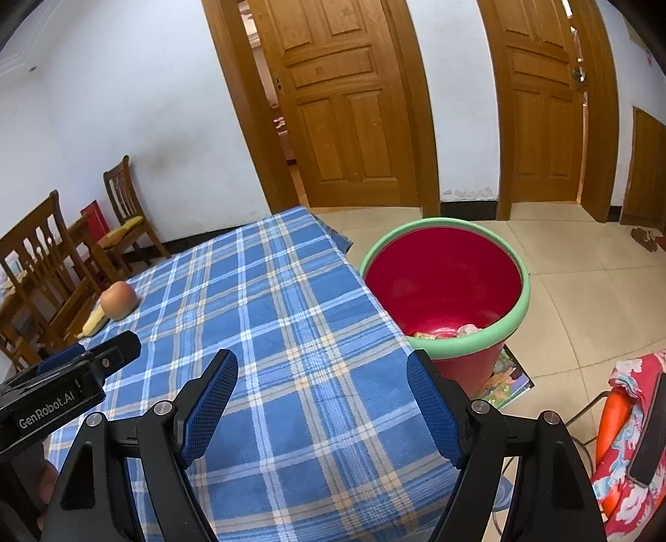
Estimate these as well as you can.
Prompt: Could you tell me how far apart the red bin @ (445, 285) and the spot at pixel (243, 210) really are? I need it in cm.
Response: 142.2 cm.

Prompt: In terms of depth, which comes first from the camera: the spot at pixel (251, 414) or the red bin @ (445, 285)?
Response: The spot at pixel (251, 414).

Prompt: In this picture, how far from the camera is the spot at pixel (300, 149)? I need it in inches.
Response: 64.4 in.

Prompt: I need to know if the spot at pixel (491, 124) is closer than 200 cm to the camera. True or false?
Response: True.

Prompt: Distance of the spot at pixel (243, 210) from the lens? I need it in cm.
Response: 158.5 cm.

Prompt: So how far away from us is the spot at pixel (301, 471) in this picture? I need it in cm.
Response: 16.0 cm.

